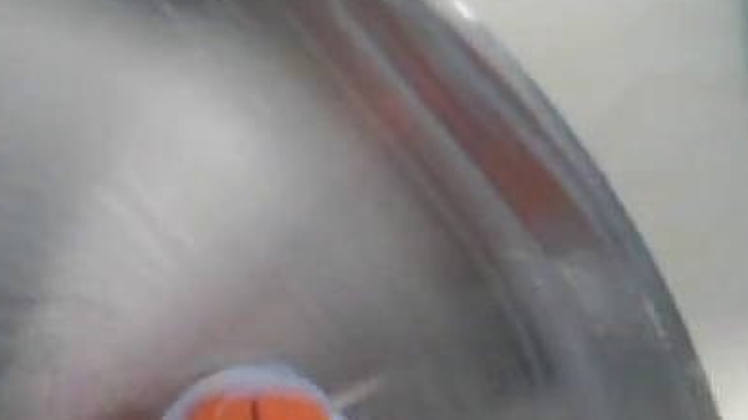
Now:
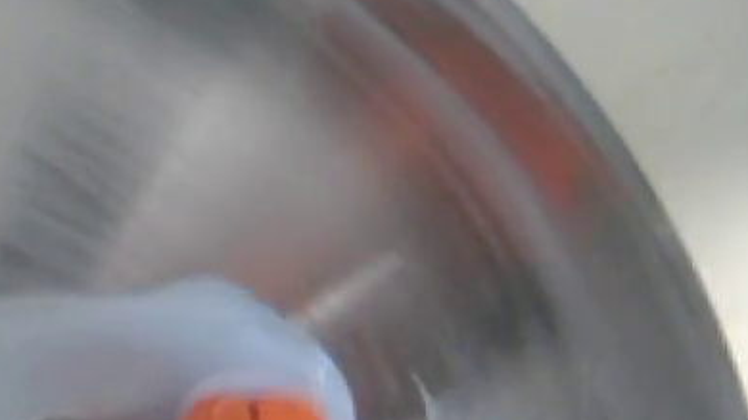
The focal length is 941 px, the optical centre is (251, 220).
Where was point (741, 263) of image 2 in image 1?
out of view
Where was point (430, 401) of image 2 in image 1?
out of view
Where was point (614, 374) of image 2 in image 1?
out of view
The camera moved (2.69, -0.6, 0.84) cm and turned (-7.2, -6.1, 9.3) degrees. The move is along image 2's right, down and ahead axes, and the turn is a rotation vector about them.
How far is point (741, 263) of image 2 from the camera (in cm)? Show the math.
Same point in image 1: out of view, so can't triangulate
Depth by eye ≈ 13.5 cm
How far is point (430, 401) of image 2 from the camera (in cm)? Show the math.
Same point in image 1: out of view, so can't triangulate
Depth by eye ≈ 12.8 cm
